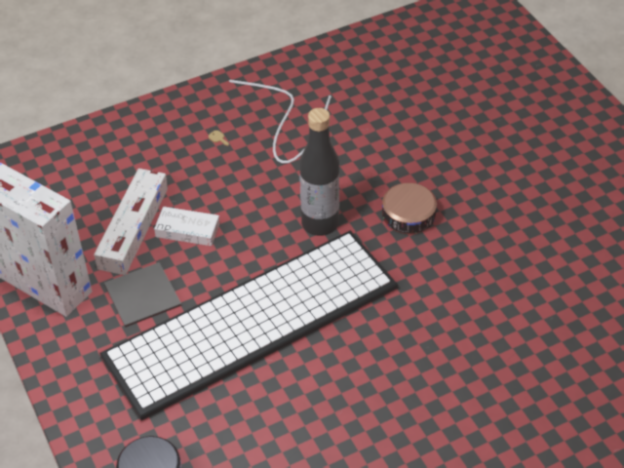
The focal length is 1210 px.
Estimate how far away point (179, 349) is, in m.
1.739
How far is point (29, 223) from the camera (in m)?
1.665
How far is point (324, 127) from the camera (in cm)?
174.7
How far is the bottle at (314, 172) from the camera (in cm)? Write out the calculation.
Physical span ~ 5.8 cm
Edges: (299, 172), (338, 172)
Span in pixels = 338 - 299 = 39 px
Distance = focal length * physical span / span in pixels = 1210 * 5.8 / 39 = 179.9 cm
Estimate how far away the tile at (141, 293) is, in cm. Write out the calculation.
Physical span ~ 8.8 cm
Edges: (115, 304), (170, 283)
Span in pixels = sqrt((170 - 115)**2 + (304 - 283)**2) = 59 px
Distance = focal length * physical span / span in pixels = 1210 * 8.8 / 59 = 180.5 cm
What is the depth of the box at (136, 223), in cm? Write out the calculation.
Physical span ~ 5.6 cm
Edges: (115, 213), (148, 229)
Span in pixels = sqrt((148 - 115)**2 + (229 - 213)**2) = 37 px
Distance = focal length * physical span / span in pixels = 1210 * 5.6 / 37 = 183.1 cm
